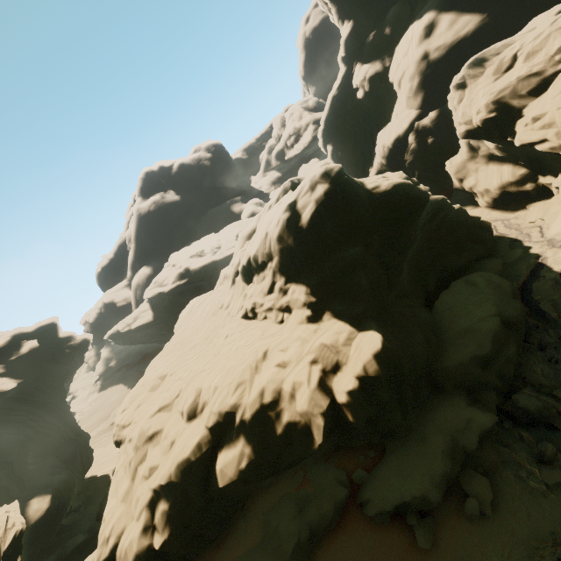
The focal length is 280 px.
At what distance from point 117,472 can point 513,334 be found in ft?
64.5

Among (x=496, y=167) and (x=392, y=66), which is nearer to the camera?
(x=496, y=167)

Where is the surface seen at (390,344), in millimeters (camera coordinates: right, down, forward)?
(3833, 2245, 9773)

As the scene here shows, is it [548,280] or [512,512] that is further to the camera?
[548,280]

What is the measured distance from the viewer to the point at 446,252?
17672 millimetres

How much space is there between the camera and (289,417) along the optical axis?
9.71 metres

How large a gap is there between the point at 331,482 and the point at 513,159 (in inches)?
1004

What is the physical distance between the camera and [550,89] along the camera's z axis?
1555cm

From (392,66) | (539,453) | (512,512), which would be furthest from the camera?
(392,66)

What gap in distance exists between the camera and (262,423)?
1020 centimetres

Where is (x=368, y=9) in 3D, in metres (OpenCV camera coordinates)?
(10.76, -33.13, 34.25)

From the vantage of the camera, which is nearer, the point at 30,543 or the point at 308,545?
the point at 308,545

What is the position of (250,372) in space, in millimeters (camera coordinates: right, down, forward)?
(-1215, 3714, 11266)

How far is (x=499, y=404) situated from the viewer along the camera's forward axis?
1043 centimetres

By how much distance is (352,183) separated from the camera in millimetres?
11734

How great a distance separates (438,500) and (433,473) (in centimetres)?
71

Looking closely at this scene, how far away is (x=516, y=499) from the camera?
8258mm

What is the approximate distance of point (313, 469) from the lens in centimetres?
1111

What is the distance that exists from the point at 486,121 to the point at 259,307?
18.7 m

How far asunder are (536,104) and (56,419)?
4830cm

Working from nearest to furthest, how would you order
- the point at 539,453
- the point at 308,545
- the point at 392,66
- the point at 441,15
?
the point at 539,453 < the point at 308,545 < the point at 441,15 < the point at 392,66

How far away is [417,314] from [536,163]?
16.8m

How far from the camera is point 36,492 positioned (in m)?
23.8
